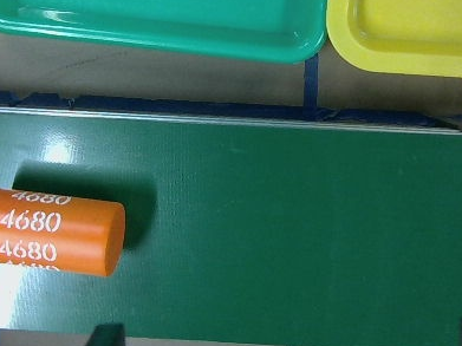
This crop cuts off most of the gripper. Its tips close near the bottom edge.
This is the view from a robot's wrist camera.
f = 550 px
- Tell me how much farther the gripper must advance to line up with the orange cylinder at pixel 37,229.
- 16.2 centimetres
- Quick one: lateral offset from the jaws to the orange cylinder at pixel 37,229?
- 13.7 centimetres to the left
